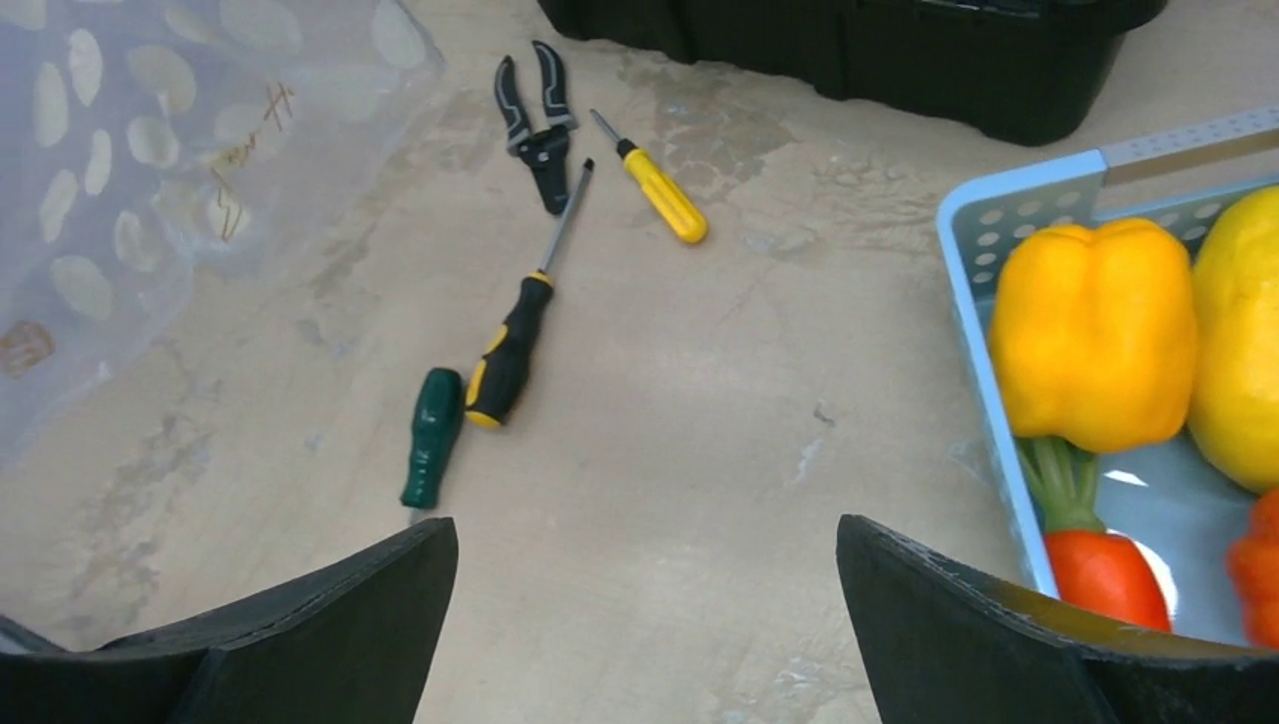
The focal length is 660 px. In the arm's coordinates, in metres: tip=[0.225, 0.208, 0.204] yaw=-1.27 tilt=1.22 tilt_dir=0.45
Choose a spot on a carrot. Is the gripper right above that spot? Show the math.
Carrot: pixel (1107, 584)
Where the gripper would land: (791, 614)
Gap right in the picture: about 0.123 m
Gap up in the picture: about 0.002 m
Picture right, in the arm's axes = (cos(yaw), sin(yaw)) = (cos(-1.27), sin(-1.27)) = (0.296, -0.955)
Picture up, in the arm's axes = (-sin(yaw), cos(yaw)) = (0.955, 0.296)
Move = gap right * picture right + gap up * picture up = 0.123 * (0.296, -0.955) + 0.002 * (0.955, 0.296) = (0.038, -0.117) m
Goal = tip + move = (0.225, 0.208) + (0.038, -0.117) = (0.263, 0.091) m
Distance to move = sqrt(0.038^2 + (-0.117)^2) = 0.123 m
Lined up (within 0.02 m)? 0.123 >= 0.02, so no
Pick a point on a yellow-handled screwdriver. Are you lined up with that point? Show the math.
Yellow-handled screwdriver: pixel (668, 199)
Where the gripper would land: (791, 614)
Gap right in the picture: about -0.046 m
Gap up in the picture: about 0.241 m
Picture right, in the arm's axes = (cos(yaw), sin(yaw)) = (cos(-1.27), sin(-1.27)) = (0.296, -0.955)
Picture up, in the arm's axes = (-sin(yaw), cos(yaw)) = (0.955, 0.296)
Move = gap right * picture right + gap up * picture up = -0.046 * (0.296, -0.955) + 0.241 * (0.955, 0.296) = (0.217, 0.115) m
Goal = tip + move = (0.225, 0.208) + (0.217, 0.115) = (0.442, 0.323) m
Distance to move = sqrt(0.217^2 + 0.115^2) = 0.246 m
Lined up (within 0.02 m)? 0.246 >= 0.02, so no
